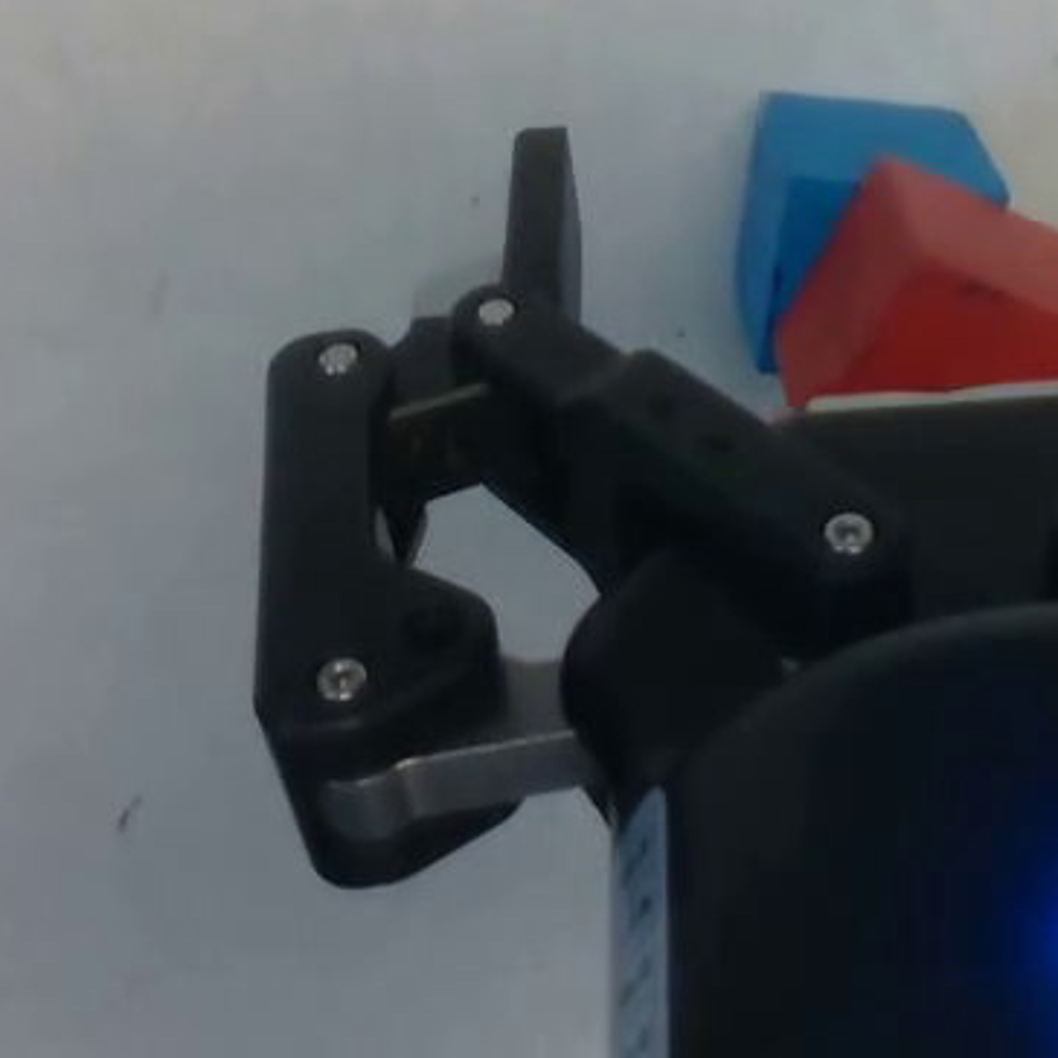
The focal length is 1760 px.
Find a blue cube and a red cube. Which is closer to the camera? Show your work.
Blue cube: pixel (818, 143), depth ≈ 39.1 cm
Red cube: pixel (940, 289), depth ≈ 32.8 cm
Depths: 32.8 < 39.1
Closer to the camera: red cube
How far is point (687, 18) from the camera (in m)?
0.406
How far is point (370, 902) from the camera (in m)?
0.539
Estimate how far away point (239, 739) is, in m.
0.506
